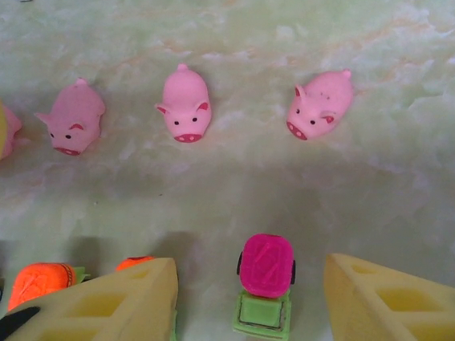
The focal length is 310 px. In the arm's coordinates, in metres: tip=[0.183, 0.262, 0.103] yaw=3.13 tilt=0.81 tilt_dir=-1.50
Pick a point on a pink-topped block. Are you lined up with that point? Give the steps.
Pink-topped block: pixel (266, 281)
Where the gripper would land if lowered straight down: (261, 271)
Offset right in the picture: about 0.002 m
Offset up in the picture: about -0.004 m
Picture right, in the arm's axes = (cos(yaw), sin(yaw)) = (cos(3.13), sin(3.13)) = (-1.000, 0.012)
Picture up, in the arm's axes = (-sin(yaw), cos(yaw)) = (-0.012, -1.000)
Move = offset right * picture right + offset up * picture up = 0.002 * (-1.000, 0.012) + (-0.004) * (-0.012, -1.000) = (-0.002, 0.004) m
Target = tip + move = (0.183, 0.262) + (-0.002, 0.004) = (0.181, 0.266) m
Distance to move = sqrt((-0.002)^2 + 0.004^2) = 0.004 m
Lined up (within 0.02 m)? 0.004 < 0.02, so yes
